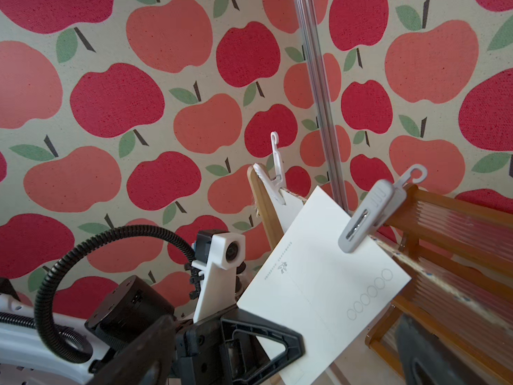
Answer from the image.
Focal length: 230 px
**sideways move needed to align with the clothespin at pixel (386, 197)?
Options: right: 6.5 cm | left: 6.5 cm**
right: 6.5 cm

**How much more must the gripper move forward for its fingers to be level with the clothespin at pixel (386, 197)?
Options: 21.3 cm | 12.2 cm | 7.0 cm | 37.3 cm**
7.0 cm

